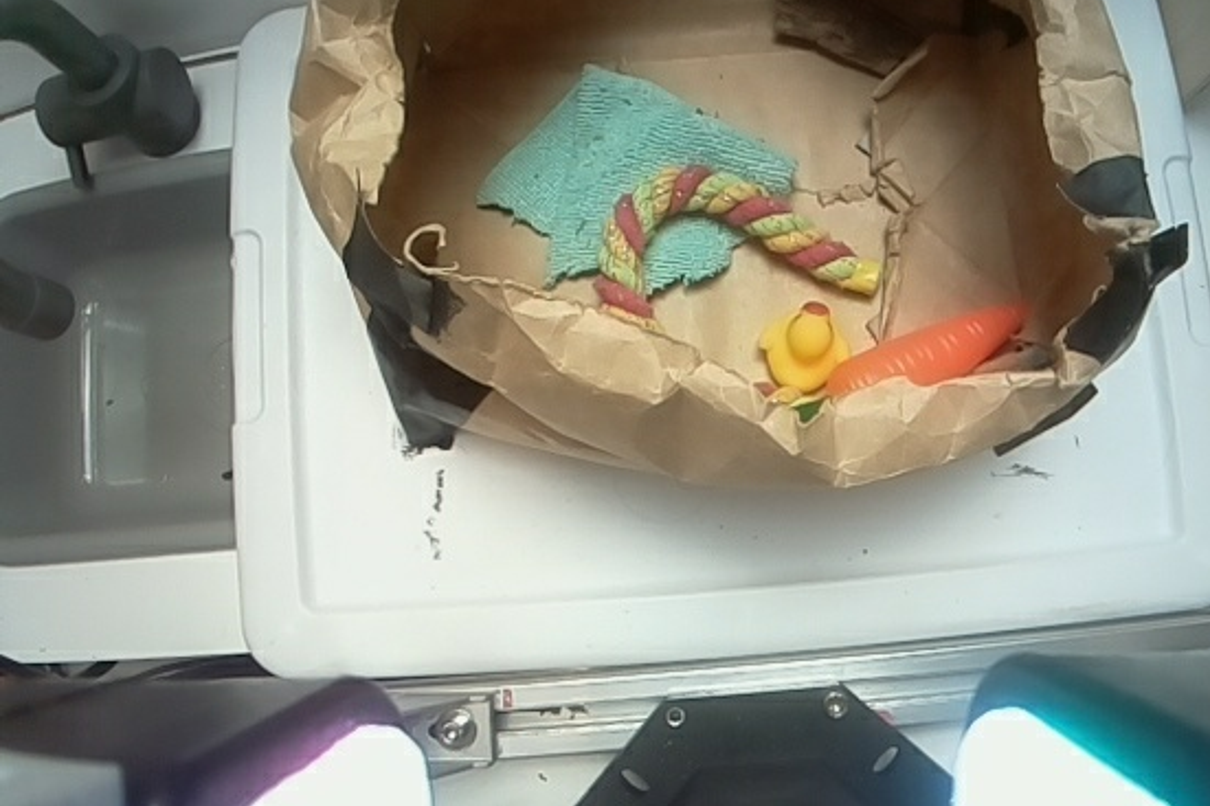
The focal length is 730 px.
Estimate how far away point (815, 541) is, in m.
0.285
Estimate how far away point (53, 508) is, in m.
0.320
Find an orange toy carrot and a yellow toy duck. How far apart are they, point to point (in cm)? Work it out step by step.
Orange toy carrot: at (936, 348), depth ≈ 26.5 cm
Yellow toy duck: at (807, 348), depth ≈ 27.6 cm
Offset across the image ≈ 4.6 cm
Depth offset = 27.6 − 26.5 = 1.1 cm
Distance = √(offset across the image² + depth offset²) = √(4.6² + 1.1²) = 4.7 cm
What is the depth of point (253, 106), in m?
0.306
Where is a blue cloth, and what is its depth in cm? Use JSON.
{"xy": [626, 181], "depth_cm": 28.9}
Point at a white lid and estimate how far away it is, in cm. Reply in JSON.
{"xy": [723, 547], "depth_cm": 28.5}
